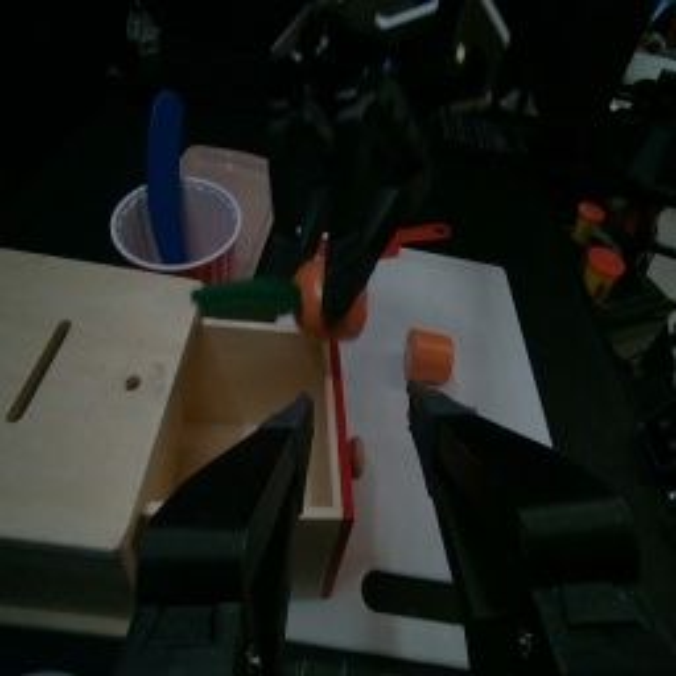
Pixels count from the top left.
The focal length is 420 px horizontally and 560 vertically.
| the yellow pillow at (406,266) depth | not in this picture |
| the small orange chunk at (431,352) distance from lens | 13 inches |
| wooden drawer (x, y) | (93,371) |
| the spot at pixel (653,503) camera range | 12 inches |
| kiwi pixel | can't see any kiwi |
